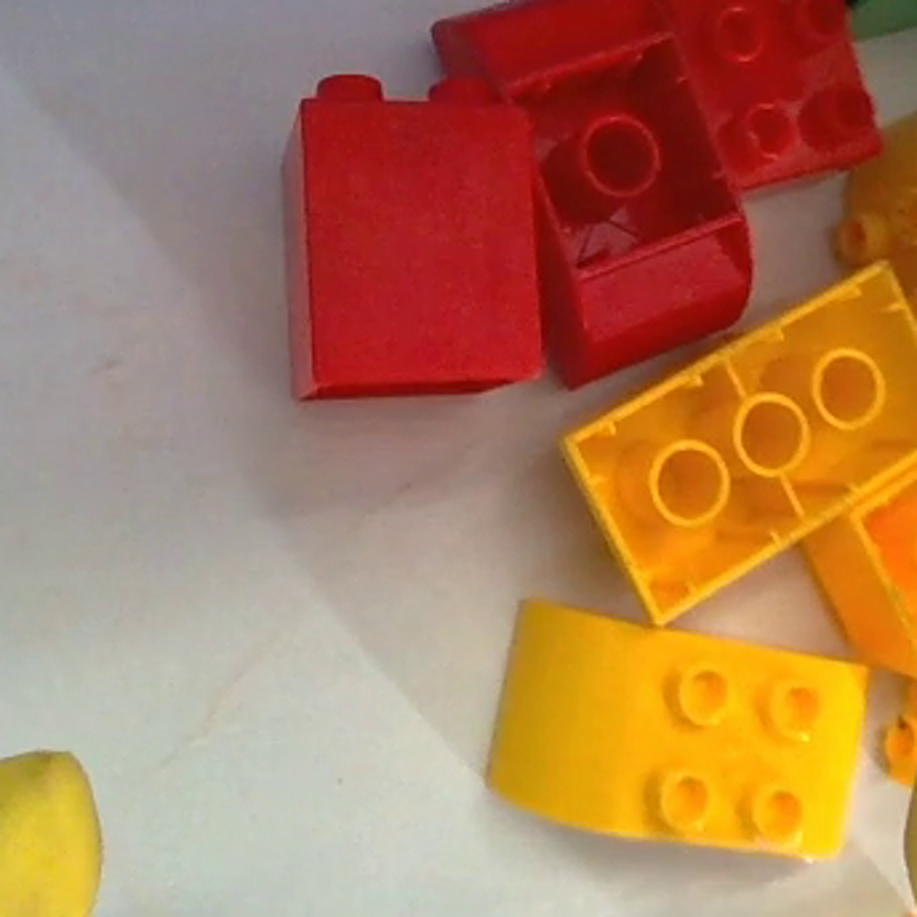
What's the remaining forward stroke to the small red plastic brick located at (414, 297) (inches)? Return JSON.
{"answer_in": 2.5}
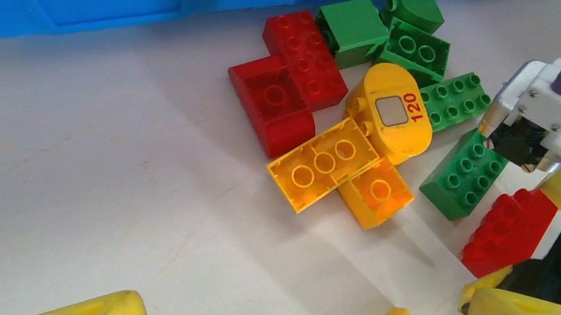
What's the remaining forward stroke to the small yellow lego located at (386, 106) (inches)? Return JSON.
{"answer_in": 6.0}
